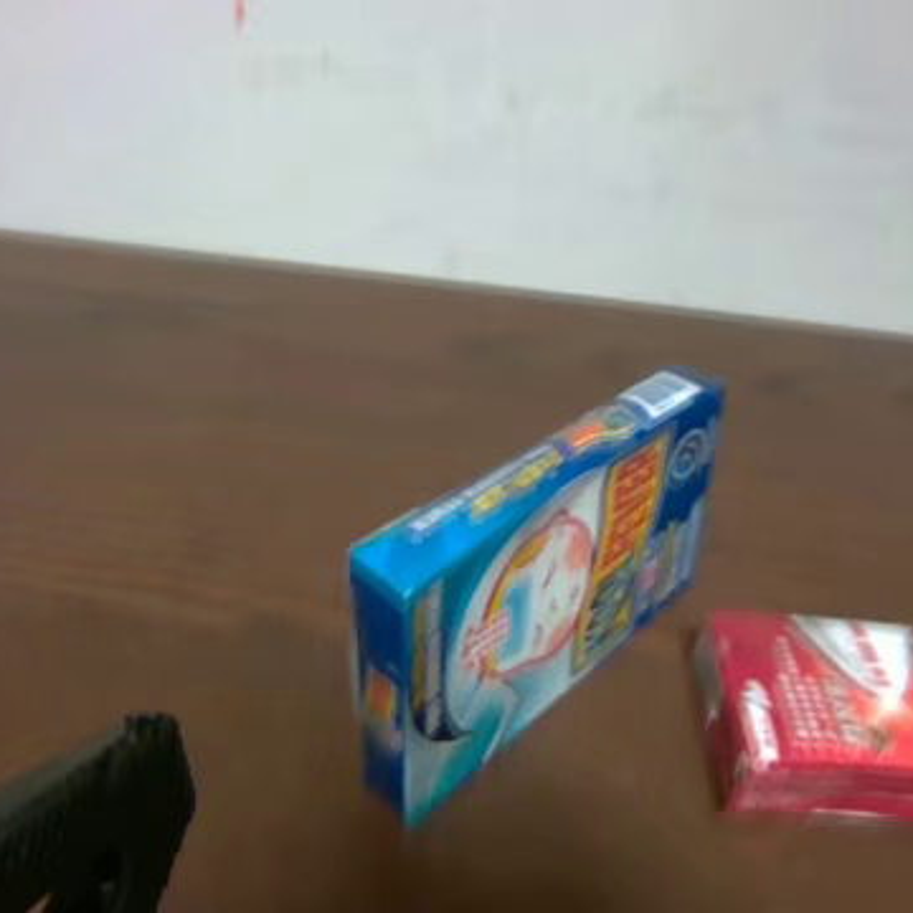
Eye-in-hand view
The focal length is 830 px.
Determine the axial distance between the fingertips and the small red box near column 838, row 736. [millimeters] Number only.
134
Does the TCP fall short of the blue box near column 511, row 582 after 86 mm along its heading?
Yes.
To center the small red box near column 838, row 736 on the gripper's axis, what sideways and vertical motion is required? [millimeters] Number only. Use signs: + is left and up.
-94, -132
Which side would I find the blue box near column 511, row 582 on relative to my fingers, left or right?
left
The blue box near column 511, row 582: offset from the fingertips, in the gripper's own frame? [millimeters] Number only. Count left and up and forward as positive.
15, -76, 144
